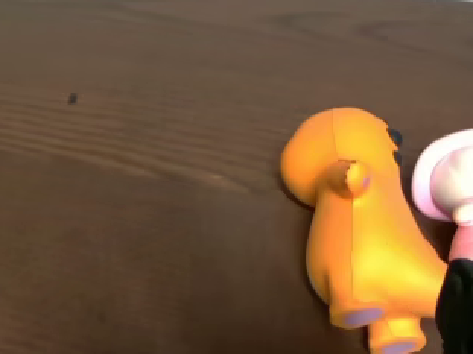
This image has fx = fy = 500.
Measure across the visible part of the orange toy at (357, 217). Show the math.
Actual size: about 13.3 cm
Edge pixels: (320, 113), (406, 353)
Size in pixels = sqrt((406 - 320)^2 + (353 - 113)^2) = 255 px
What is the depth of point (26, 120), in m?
0.38
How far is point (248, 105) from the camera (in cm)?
40.2
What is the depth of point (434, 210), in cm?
30.0
